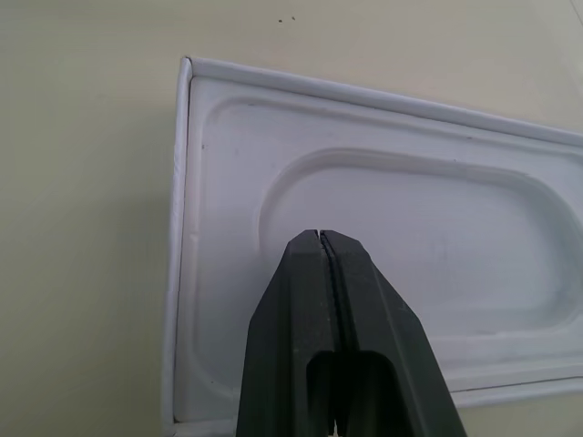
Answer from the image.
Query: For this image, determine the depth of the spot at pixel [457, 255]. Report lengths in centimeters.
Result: 12.1cm
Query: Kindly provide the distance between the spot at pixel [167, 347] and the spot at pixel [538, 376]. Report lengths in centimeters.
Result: 11.2cm
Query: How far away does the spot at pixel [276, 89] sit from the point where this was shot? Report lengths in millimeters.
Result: 119mm
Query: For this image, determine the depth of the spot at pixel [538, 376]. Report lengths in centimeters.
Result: 11.1cm
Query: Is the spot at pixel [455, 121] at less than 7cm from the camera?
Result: Nope
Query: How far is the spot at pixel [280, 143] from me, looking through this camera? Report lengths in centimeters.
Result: 10.9cm
